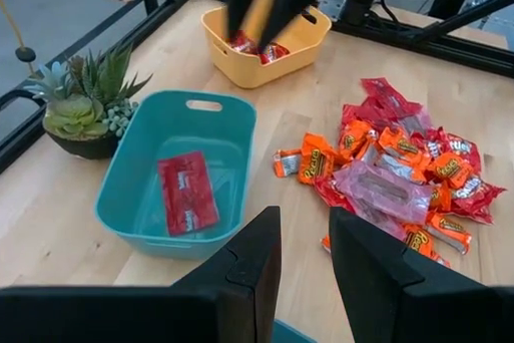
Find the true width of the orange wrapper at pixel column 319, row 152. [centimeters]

4 cm

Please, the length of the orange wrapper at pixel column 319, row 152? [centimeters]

7 cm

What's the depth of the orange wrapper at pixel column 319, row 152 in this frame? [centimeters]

44 cm

